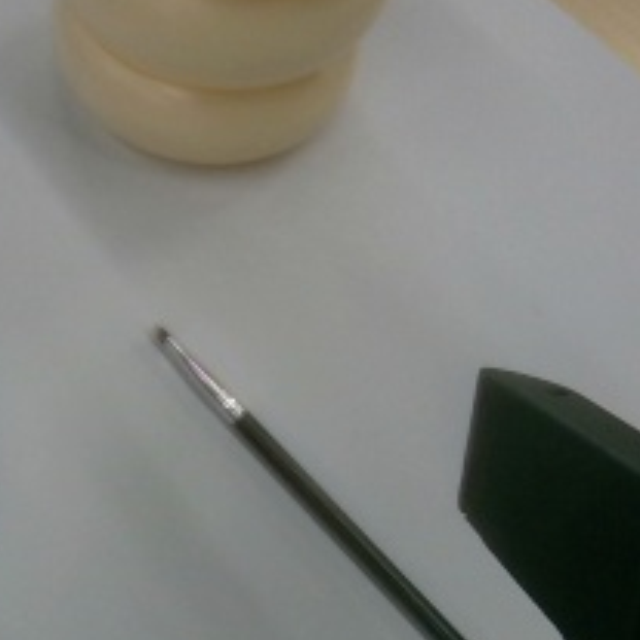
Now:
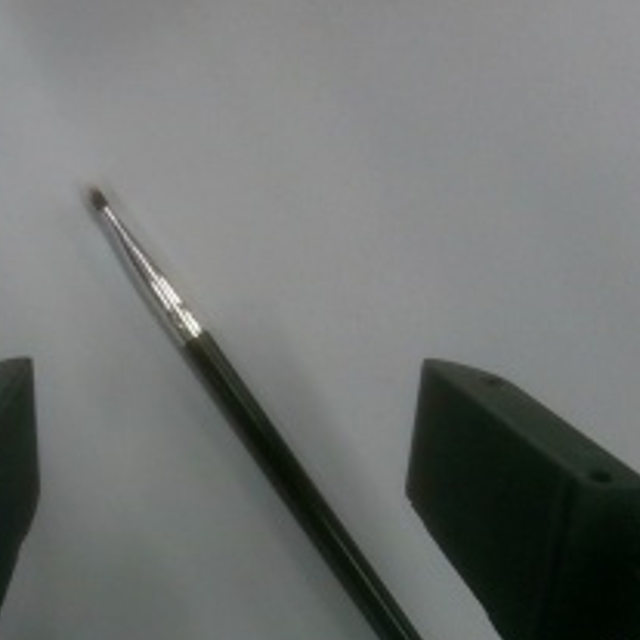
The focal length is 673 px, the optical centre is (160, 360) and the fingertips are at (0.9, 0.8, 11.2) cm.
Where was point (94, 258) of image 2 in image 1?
[156, 378]
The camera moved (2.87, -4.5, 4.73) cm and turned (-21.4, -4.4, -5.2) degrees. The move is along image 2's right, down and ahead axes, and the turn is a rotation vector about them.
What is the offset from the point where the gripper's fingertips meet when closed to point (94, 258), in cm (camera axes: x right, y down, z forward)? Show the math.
Match in image 1: (156, 378)
Lens distortion: small
Without the rotation = (156, 378) rotated by (21.4, 4.4, 5.2) degrees = (220, 119)
Parallax in y = 119 − 258 = -139 px
Pixels from centre = 119 − 360 = -241 px
Depth = (focal length × move down − pixels from centre × move ahead) ÷ parallax = (673 × (-4.5) − (-241) × 4.73) ÷ (-139) = (-3028.5 − (-1139.93)) ÷ (-139) = -1888.57 ÷ (-139) = 13.6 cm
Right of the camera = (x − centre x) × depth ÷ focal length = (94 − 160) × 13.6 ÷ 673 = -1.3 cm
Down from the camera = (y − centre y) × depth ÷ focal length = (258 − 360) × 13.6 ÷ 673 = -2.1 cm
Offset = (right, down, depth) − fingertips = (-1.3, -2.1, 13.6) − (0.9, 0.8, 11.2) = (-2.2, -2.9, 2.4) cm
Between the fingers? no
